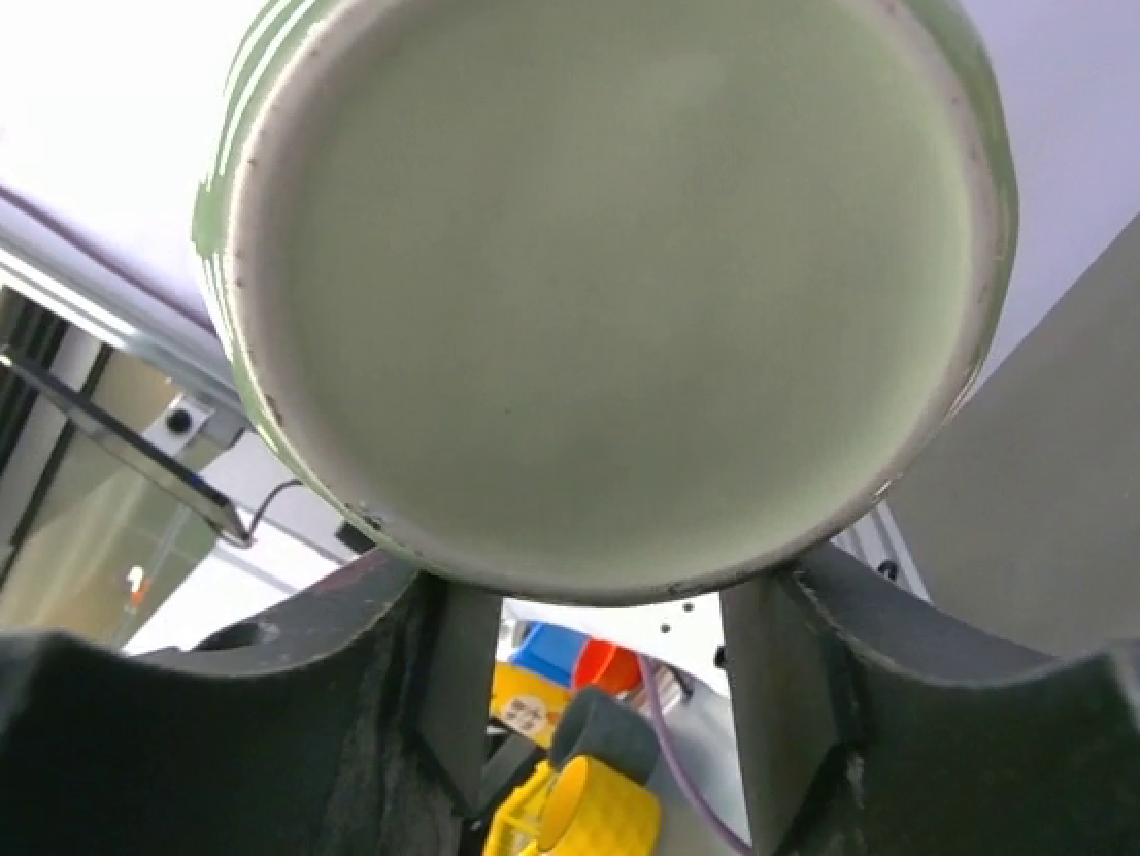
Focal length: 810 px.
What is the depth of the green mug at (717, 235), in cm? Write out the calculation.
Real size ≈ 7.9 cm
Endpoints: (194, 235), (1015, 235)
Apparent size = 1015 - 194 = 821 px
Depth = focal length · real size / apparent size = 810 · 7.9 / 821 = 7.8 cm
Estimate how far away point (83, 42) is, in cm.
68.4
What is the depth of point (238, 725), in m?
0.044
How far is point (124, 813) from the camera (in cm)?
3.4
